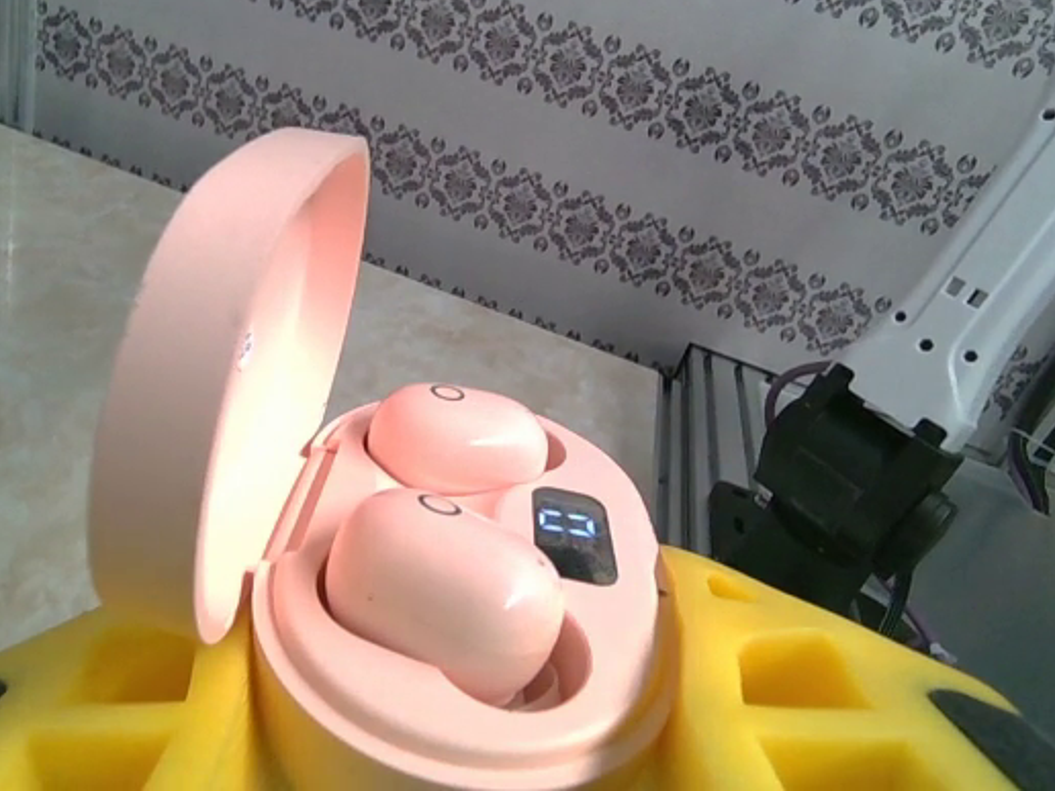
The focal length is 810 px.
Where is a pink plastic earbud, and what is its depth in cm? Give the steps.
Pixel: (426, 581)
Opposite edges: (338, 532), (553, 646)
Span in pixels = sqrt((553 - 338)**2 + (646 - 532)**2) = 243 px
True span ~ 2.1 cm
Distance from the camera = focal length * true span / span in pixels = 810 * 2.1 / 243 = 7.0 cm
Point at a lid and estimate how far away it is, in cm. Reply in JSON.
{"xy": [227, 360], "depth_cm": 5.3}
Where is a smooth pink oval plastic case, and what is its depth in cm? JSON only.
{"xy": [369, 718], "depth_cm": 6.1}
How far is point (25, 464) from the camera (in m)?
0.410
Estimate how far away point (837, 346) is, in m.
0.718
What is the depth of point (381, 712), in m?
0.060
